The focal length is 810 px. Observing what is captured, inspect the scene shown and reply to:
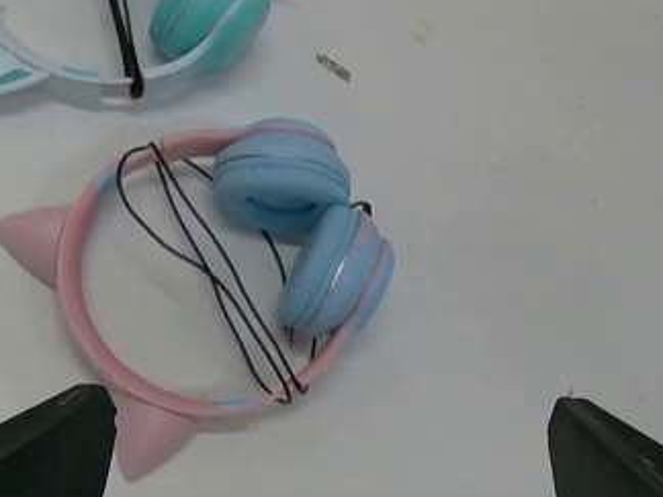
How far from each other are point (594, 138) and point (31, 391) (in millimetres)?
539

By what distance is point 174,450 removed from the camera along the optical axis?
0.467 metres

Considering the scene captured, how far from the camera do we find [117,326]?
48.4 cm

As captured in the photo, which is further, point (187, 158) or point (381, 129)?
point (381, 129)

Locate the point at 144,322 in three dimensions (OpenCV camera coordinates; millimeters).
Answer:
(-114, 45, 492)

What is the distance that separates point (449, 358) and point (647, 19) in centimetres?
49.9

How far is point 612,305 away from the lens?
0.670m

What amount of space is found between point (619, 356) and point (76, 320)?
1.414ft

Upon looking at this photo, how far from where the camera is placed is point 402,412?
1.780 feet

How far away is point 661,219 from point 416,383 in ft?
1.095

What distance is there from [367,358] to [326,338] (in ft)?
0.116

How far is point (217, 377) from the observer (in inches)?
19.58

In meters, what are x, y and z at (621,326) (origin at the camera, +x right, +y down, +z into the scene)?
(0.244, 0.065, 0.665)

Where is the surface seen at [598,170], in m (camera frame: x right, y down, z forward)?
(0.243, -0.070, 0.729)

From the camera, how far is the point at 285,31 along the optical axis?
24.97 inches

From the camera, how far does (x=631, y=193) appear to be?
73.8 cm

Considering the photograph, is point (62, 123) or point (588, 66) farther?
point (588, 66)

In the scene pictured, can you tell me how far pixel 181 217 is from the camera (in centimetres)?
53.1

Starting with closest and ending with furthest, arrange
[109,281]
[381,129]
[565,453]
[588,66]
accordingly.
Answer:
1. [565,453]
2. [109,281]
3. [381,129]
4. [588,66]

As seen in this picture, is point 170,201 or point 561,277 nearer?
point 170,201

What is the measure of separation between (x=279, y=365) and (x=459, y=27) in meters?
0.370

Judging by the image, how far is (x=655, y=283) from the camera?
0.706m

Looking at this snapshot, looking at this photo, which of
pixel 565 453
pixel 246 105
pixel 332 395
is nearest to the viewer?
pixel 565 453
